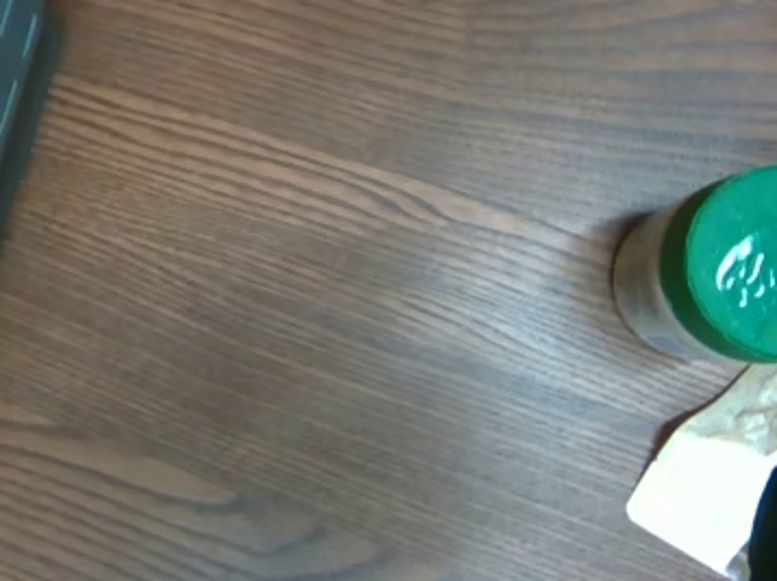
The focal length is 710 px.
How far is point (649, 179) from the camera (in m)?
0.317
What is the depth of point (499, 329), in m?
0.316
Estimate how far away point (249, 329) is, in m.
0.329
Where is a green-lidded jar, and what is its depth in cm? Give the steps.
Position in the image: (754, 270)
Endpoints: (755, 170), (755, 360)
Span in the image = 360 − 170 = 190 px
Physical span ≈ 6.2 cm
Distance = focal length × physical span ÷ span in the image = 710 × 6.2 ÷ 190 = 23.2 cm
